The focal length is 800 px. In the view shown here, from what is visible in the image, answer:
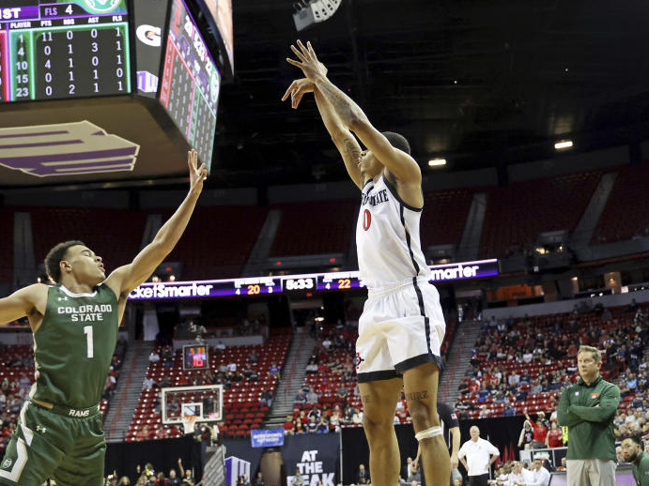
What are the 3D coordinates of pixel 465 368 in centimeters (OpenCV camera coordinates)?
(475, 422, 2695)

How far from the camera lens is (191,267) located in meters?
31.0

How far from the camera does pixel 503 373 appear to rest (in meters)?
25.4

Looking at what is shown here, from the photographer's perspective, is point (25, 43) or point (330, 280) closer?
point (25, 43)

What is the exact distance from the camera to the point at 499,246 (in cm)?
2983

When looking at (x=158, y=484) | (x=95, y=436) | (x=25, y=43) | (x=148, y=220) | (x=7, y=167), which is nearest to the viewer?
(x=95, y=436)

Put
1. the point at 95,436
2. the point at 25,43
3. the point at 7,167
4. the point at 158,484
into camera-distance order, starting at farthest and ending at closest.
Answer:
the point at 158,484, the point at 7,167, the point at 25,43, the point at 95,436

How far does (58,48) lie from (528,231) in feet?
76.3

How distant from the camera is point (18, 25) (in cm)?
940

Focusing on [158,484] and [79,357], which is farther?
[158,484]

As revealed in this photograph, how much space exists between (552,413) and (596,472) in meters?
15.1

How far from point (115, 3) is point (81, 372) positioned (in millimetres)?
6558

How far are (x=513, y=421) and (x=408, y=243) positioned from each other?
1680cm

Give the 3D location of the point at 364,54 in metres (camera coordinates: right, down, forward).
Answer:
(1.08, -5.01, 21.30)

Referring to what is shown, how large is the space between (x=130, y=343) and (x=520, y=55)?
17295 millimetres

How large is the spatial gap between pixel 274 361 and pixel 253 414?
3884 mm

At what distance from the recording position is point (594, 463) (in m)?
5.98

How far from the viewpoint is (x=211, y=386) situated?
23.0 meters

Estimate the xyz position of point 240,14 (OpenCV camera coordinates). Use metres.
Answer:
(-1.99, -5.46, 19.25)

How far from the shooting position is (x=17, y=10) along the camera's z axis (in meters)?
9.45

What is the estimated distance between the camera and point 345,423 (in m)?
21.6

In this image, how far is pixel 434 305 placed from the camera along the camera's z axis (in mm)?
4221
